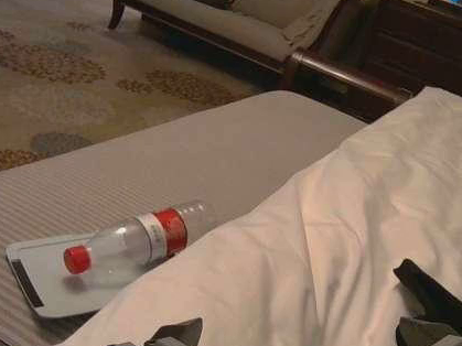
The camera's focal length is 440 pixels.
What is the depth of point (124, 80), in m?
2.407
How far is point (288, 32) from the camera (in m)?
2.896
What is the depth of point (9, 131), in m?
1.621
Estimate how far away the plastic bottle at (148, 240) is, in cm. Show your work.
Real size ≈ 20.6 cm
Edges: (72, 273), (213, 213)
Apparent size = sqrt((213 - 72)^2 + (273 - 213)^2) = 153 px
Depth = focal length * real size / apparent size = 440 * 20.6 / 153 = 59.2 cm
